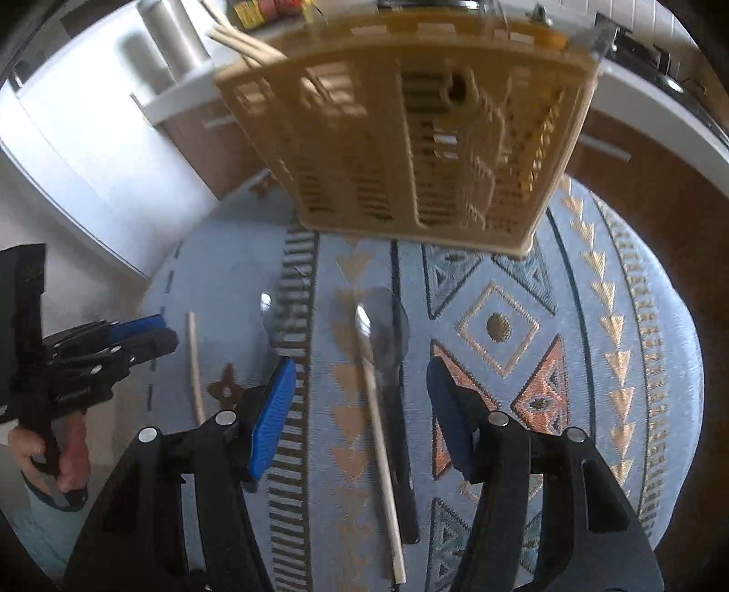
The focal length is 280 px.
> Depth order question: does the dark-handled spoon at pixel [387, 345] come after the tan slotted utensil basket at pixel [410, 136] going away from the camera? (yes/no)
yes
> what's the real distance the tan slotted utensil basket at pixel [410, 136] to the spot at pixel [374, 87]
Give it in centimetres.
3 cm
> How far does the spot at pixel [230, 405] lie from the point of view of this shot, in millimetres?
181 mm
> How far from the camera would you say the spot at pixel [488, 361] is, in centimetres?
16 cm
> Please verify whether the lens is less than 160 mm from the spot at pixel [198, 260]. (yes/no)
no
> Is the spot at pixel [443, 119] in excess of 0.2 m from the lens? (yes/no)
no
